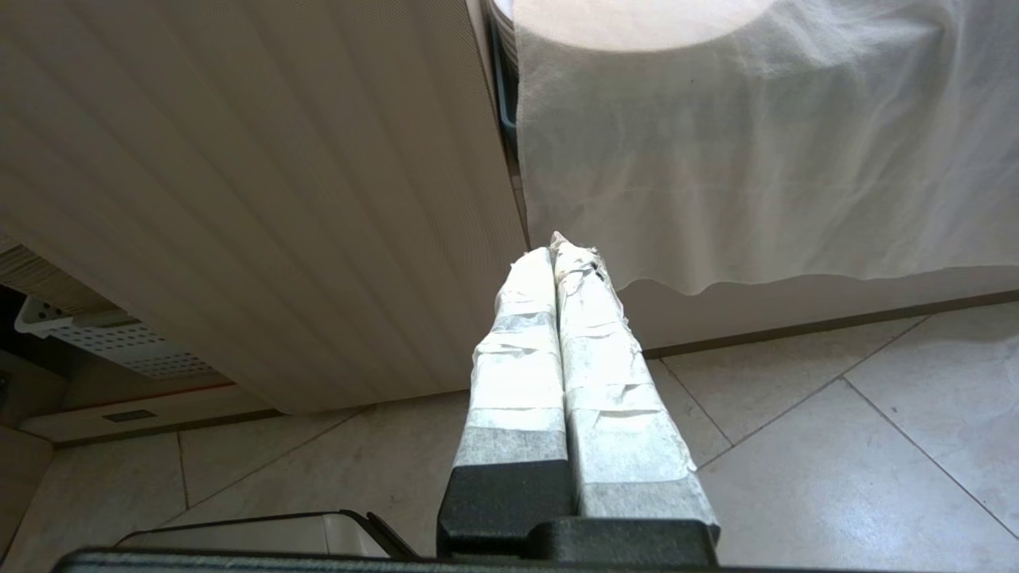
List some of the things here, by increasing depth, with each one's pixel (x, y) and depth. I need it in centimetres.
white cloth: [697, 144], 39.6 cm
white cabinet door: [313, 200], 39.8 cm
white plastic basket: [115, 336], 66.2 cm
white cabinet door: [25, 458], 74.2 cm

